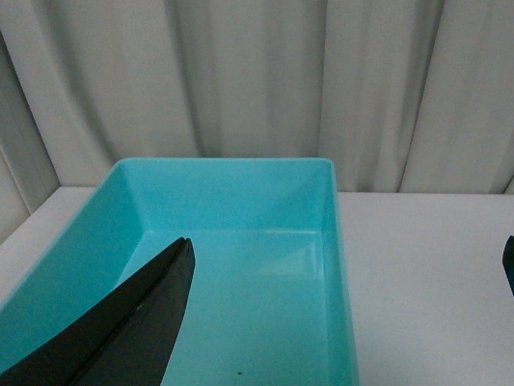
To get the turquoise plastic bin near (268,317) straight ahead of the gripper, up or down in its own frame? down
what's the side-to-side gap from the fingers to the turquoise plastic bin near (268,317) left: 0.047 m
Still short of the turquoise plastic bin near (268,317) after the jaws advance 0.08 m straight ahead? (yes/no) yes
